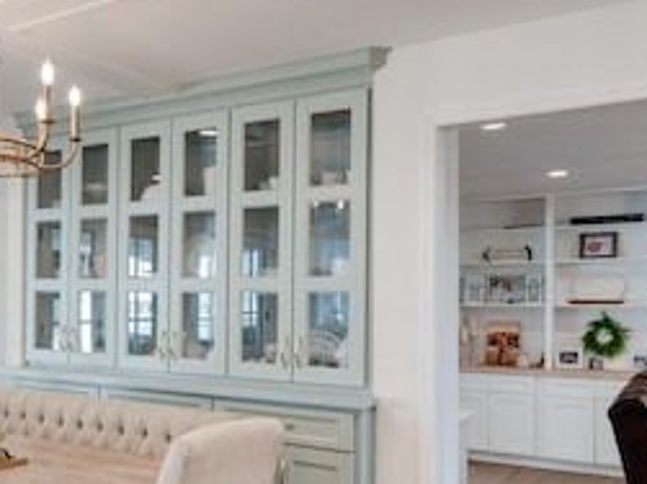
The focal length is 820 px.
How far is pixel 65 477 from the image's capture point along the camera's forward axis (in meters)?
2.28

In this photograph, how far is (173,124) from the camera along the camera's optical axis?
411 cm

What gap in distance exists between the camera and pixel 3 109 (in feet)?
14.8

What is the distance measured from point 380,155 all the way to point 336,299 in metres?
0.65

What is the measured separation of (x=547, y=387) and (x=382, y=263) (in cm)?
386

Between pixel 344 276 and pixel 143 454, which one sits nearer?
pixel 143 454

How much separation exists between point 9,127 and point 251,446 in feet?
11.8

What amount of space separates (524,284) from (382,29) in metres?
4.58

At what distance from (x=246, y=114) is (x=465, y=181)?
3.08 metres

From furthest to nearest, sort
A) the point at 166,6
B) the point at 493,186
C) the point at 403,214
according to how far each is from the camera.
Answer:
1. the point at 493,186
2. the point at 403,214
3. the point at 166,6

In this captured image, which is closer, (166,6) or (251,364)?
(166,6)

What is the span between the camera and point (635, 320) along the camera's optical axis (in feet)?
23.6

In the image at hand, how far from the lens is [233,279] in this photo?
3879 mm

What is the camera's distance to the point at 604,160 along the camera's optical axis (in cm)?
581

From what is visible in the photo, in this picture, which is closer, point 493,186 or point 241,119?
point 241,119

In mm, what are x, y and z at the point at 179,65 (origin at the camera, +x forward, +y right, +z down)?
(3725, -667, -797)

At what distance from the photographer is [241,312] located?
3874 mm

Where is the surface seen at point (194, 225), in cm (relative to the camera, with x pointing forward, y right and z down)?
(406, -65, -8)

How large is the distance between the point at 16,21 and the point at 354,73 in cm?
143

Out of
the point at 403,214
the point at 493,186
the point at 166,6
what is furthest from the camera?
the point at 493,186

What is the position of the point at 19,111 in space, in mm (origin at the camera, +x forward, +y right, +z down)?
(4509, -1734, -743)

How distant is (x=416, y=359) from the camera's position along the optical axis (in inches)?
137

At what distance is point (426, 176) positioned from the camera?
11.5ft
